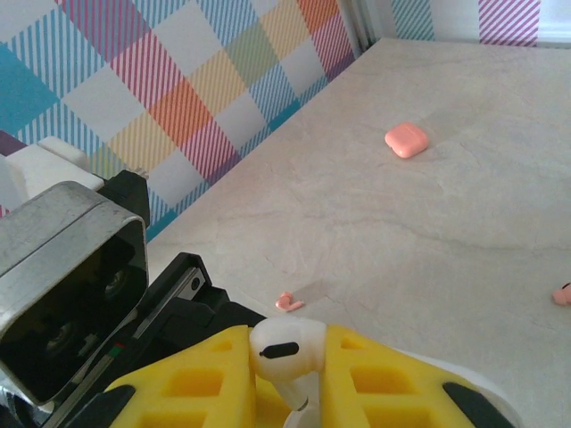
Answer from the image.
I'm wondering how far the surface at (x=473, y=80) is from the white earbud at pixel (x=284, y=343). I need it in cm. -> 57.3
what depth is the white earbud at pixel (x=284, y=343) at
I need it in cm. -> 8.1
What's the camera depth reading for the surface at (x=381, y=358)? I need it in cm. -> 7.2
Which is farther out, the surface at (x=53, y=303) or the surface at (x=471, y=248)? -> surface at (x=471, y=248)
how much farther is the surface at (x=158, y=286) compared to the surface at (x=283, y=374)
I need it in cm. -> 6.7
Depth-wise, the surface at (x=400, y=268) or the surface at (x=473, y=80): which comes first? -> surface at (x=400, y=268)
